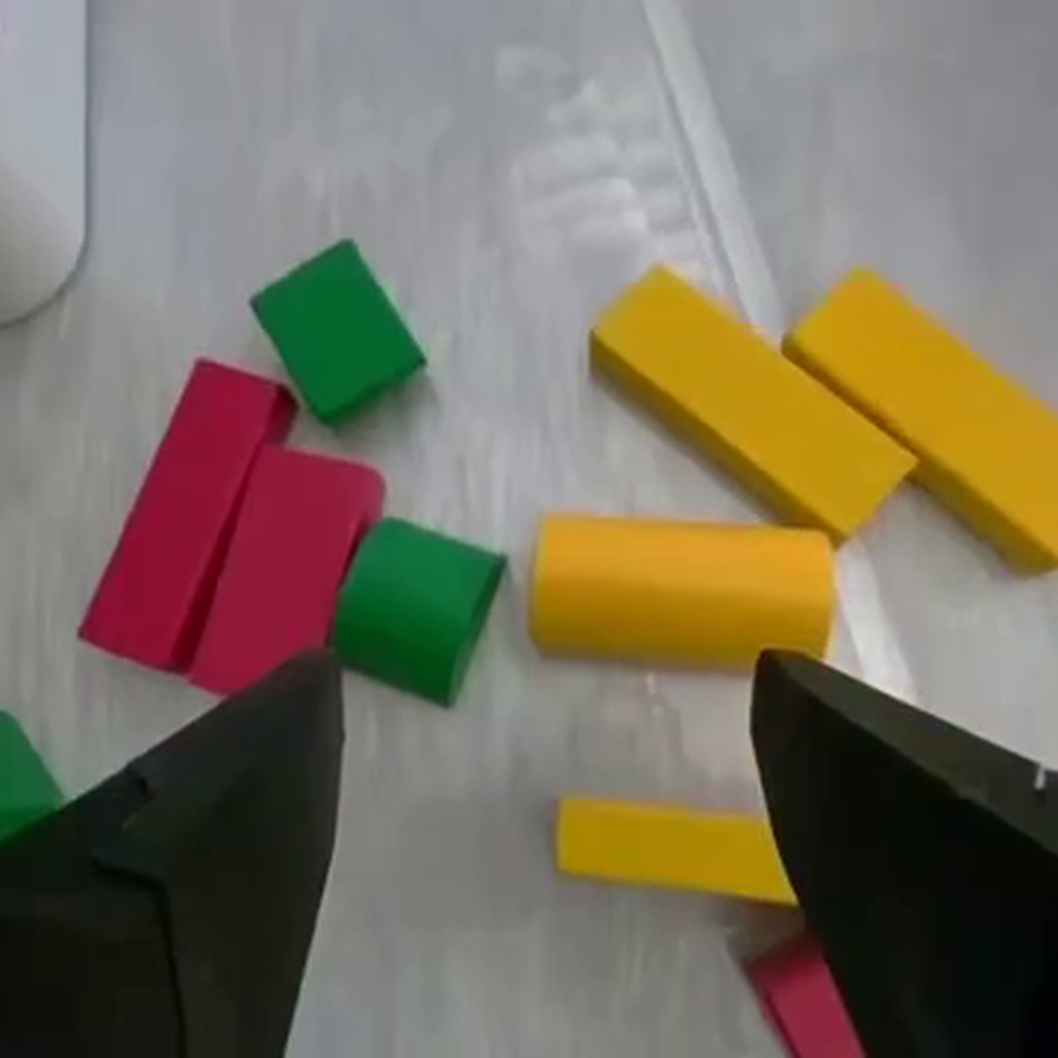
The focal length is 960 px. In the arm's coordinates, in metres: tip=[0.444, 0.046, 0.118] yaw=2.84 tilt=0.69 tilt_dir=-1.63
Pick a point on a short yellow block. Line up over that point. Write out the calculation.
Short yellow block: pixel (680, 589)
Where the gripper would land: (589, 756)
Error right in the picture ≈ 0.022 m
Error up in the picture ≈ 0.031 m
Picture right, in the arm's axes = (cos(yaw), sin(yaw)) = (cos(2.84), sin(2.84)) = (-0.955, 0.297)
Picture up, in the arm's axes = (-sin(yaw), cos(yaw)) = (-0.297, -0.955)
Move = error right · picture right + error up · picture up = 0.022 · (-0.955, 0.297) + 0.031 · (-0.297, -0.955) = (-0.030, -0.023) m
New position = tip + move = (0.444, 0.046) + (-0.030, -0.023) = (0.414, 0.023) m
Distance to move = √((-0.030)² + (-0.023)²) = 0.038 m
Lined up before moving (within 0.02 m)? 0.038 ≥ 0.02, so no
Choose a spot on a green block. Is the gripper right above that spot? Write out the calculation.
Green block: pixel (415, 612)
Where the gripper would land: (589, 756)
Error right in the picture ≈ -0.035 m
Error up in the picture ≈ 0.029 m
Picture right, in the arm's axes = (cos(yaw), sin(yaw)) = (cos(2.84), sin(2.84)) = (-0.955, 0.297)
Picture up, in the arm's axes = (-sin(yaw), cos(yaw)) = (-0.297, -0.955)
Move = error right · picture right + error up · picture up = -0.035 · (-0.955, 0.297) + 0.029 · (-0.297, -0.955) = (0.025, -0.038) m
New position = tip + move = (0.444, 0.046) + (0.025, -0.038) = (0.469, 0.008) m
Distance to move = √(0.025² + (-0.038)²) = 0.045 m
Lined up (within 0.02 m)? 0.045 ≥ 0.02, so no
